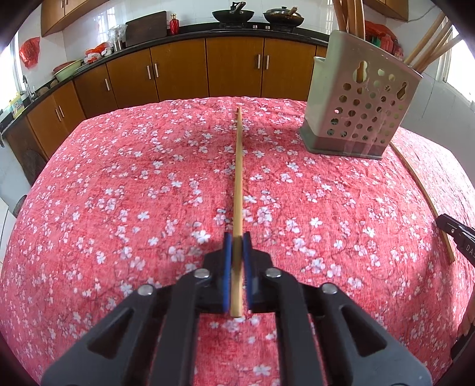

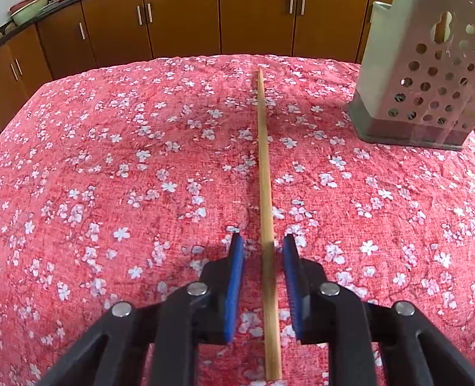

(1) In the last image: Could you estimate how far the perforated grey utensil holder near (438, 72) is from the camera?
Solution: 11.5 cm
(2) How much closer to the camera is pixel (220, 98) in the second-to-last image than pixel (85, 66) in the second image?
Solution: 85.6 cm
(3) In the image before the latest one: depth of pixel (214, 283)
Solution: 7.4 cm
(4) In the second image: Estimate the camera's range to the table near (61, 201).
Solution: 15.2 cm
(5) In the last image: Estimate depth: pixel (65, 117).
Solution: 21.9 cm
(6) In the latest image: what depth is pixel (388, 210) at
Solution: 13.8 cm
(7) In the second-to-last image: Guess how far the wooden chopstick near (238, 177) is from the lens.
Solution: 16.0 cm
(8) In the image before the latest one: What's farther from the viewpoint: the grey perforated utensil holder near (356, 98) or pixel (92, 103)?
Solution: pixel (92, 103)
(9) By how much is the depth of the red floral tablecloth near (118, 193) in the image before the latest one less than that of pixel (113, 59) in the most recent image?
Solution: 98.0 cm
